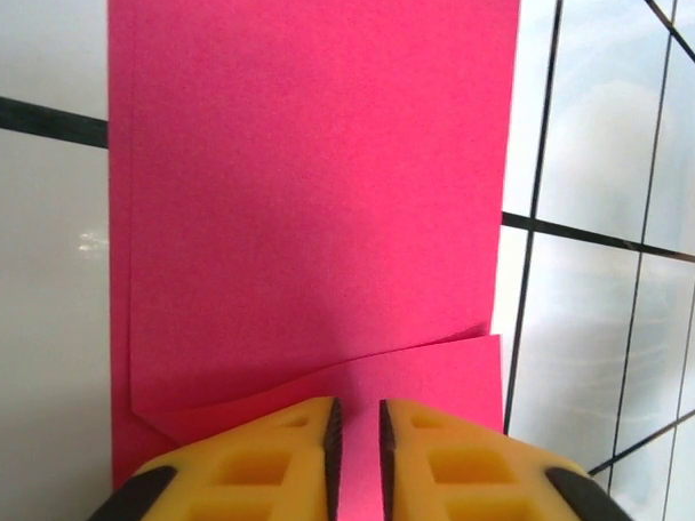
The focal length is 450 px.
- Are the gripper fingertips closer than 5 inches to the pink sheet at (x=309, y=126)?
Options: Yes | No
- Yes
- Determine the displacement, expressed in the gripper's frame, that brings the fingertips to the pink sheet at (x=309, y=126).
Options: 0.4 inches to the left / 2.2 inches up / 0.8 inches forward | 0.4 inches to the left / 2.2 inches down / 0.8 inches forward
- 0.4 inches to the left / 2.2 inches up / 0.8 inches forward
